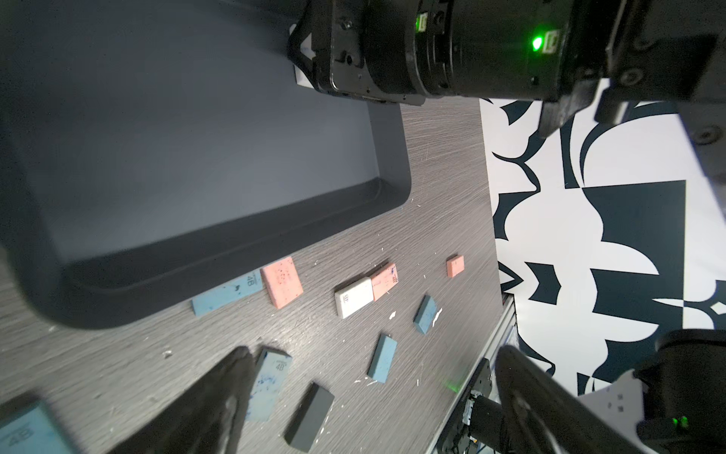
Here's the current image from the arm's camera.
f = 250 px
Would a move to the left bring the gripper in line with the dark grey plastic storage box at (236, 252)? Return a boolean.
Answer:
True
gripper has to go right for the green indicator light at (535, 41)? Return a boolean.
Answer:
True
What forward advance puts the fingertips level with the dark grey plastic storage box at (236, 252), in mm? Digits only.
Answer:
92
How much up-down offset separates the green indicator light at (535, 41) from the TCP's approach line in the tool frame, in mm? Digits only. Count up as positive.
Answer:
+100
